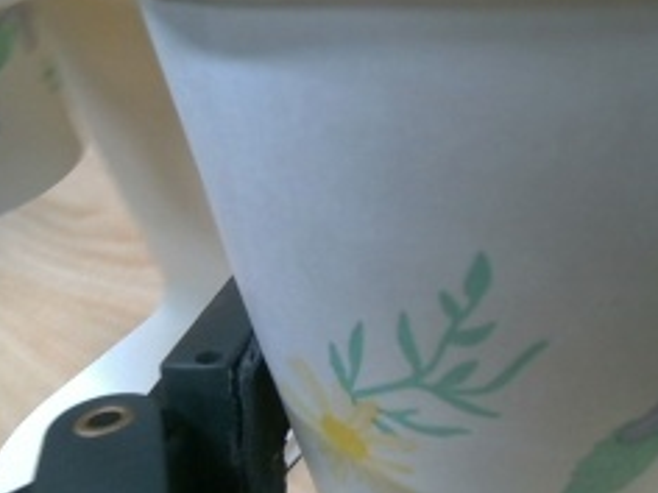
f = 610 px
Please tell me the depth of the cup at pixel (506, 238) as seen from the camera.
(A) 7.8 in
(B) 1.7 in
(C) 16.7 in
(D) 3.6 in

B

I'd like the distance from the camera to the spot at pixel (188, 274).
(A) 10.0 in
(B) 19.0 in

A

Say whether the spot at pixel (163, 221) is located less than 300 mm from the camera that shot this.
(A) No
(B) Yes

B

